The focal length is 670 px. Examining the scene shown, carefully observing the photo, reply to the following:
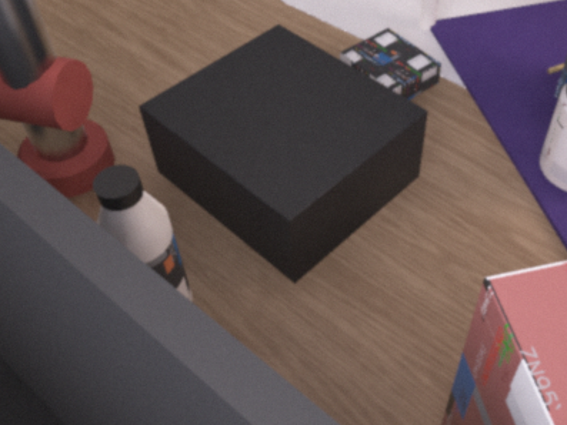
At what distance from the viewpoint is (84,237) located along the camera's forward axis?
0.988ft

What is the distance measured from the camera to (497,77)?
2.345 feet

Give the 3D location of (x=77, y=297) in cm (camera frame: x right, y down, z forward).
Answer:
(-9.8, 4.1, 33.5)

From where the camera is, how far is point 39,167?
0.628 meters

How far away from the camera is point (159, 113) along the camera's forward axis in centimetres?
58.8

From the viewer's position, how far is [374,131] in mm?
559

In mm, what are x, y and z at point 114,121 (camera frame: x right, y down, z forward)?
(-174, -95, 714)

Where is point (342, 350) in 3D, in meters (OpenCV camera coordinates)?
(0.047, 0.108, 0.528)

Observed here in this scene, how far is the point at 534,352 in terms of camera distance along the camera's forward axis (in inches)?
11.35

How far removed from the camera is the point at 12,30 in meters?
0.525

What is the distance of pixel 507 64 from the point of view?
72.8cm

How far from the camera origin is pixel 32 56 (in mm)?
547
